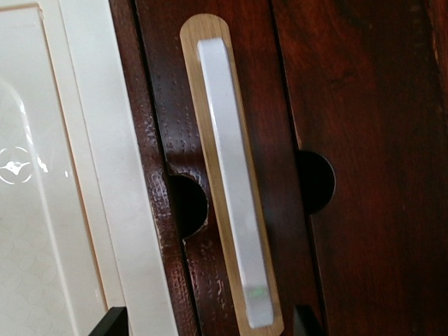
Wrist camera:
For alignment with the handle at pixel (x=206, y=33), how should the TCP move sideways and vertically in the tool frame? -> 0.00 metres left, then 0.14 metres up
Still short of the handle after the jaws advance 0.038 metres straight ahead? Yes or no? -> yes
